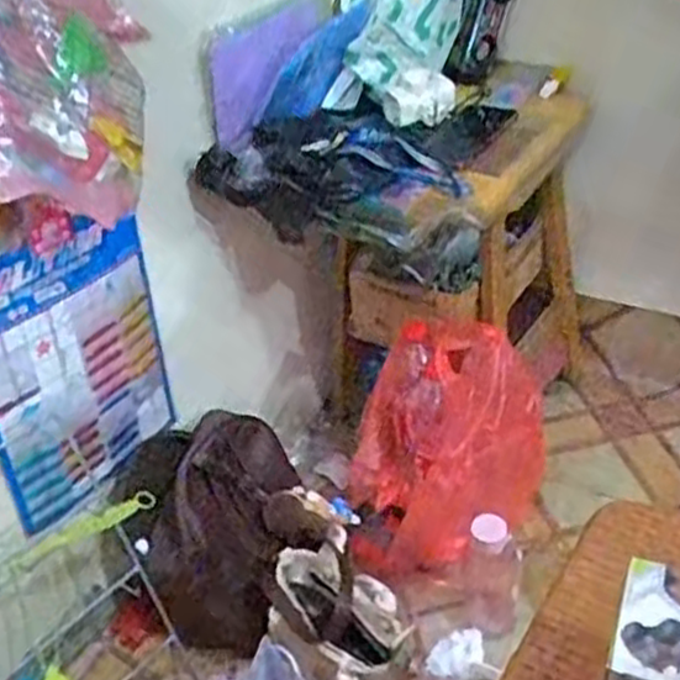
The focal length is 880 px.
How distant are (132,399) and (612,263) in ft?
2.550

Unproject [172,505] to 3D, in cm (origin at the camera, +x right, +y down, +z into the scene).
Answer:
(-21.5, 21.2, 114.3)

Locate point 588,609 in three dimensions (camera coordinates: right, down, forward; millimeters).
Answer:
(171, 185, 609)

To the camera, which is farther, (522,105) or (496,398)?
(522,105)

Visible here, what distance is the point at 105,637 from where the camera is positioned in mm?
1168

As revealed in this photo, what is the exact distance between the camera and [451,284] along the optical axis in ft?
4.224

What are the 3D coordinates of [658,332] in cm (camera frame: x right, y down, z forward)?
(53.3, -1.3, 146.3)

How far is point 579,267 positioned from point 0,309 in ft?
2.950

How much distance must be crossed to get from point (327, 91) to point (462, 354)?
38.6cm

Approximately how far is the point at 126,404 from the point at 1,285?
0.258 metres

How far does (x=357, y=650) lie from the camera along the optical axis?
3.281 feet

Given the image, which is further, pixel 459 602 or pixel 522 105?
pixel 522 105

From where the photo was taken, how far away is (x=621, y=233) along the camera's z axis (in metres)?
1.341

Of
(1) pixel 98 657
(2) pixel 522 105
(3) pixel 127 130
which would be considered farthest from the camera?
(2) pixel 522 105

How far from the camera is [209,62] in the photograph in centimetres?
105.8

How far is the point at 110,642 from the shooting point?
116.6 cm

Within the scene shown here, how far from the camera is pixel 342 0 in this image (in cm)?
115.6

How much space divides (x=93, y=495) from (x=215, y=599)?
0.219m

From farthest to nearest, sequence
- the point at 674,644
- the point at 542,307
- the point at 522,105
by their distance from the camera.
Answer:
the point at 542,307, the point at 522,105, the point at 674,644

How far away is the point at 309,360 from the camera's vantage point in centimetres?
139.6

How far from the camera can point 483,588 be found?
121.6 centimetres

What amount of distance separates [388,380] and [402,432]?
7.8 centimetres
